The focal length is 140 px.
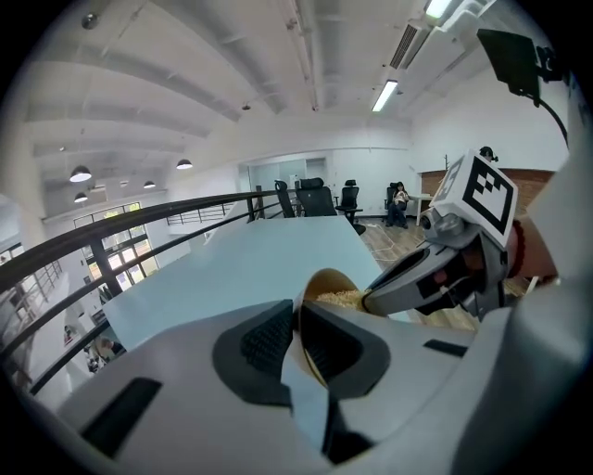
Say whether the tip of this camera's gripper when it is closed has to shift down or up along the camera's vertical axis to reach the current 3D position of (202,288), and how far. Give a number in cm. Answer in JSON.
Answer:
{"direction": "down", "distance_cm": 7.9}

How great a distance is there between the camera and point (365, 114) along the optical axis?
11.733 ft

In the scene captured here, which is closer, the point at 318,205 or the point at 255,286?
the point at 255,286

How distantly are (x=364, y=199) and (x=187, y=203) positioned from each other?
5017 millimetres

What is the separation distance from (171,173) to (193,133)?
8.307 ft

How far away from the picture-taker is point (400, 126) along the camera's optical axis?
3.484m

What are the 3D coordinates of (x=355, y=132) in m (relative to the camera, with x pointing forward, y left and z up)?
(3.864, -1.963, 3.470)

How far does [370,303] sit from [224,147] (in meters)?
6.182

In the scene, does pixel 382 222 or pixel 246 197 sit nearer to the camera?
pixel 246 197

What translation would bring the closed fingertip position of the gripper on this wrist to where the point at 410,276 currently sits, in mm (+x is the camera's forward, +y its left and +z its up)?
(3, -105, 13)

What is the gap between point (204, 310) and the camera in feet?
0.763

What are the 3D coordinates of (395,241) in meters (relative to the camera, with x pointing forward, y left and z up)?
(2.709, -2.161, -0.128)

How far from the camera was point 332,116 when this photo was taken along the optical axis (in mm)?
3779

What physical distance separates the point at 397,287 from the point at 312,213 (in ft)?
5.210

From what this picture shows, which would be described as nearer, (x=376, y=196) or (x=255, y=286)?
(x=255, y=286)

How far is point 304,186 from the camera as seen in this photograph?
1.757 m

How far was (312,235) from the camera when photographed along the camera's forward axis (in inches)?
24.70

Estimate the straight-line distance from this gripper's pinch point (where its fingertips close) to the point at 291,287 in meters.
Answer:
0.198

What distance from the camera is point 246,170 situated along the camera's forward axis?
4945 millimetres

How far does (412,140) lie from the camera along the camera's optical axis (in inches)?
140.02

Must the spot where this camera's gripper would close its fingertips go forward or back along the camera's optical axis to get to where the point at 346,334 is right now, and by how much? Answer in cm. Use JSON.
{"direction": "back", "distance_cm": 4.8}

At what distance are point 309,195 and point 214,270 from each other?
1.536 m

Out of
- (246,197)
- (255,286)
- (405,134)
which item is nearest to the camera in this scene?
(255,286)

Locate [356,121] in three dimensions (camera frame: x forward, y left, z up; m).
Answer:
(3.730, -1.999, 3.821)

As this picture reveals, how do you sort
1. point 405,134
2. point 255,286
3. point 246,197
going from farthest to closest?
point 405,134, point 246,197, point 255,286

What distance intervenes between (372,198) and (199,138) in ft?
23.168

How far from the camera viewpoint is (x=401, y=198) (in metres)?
3.737
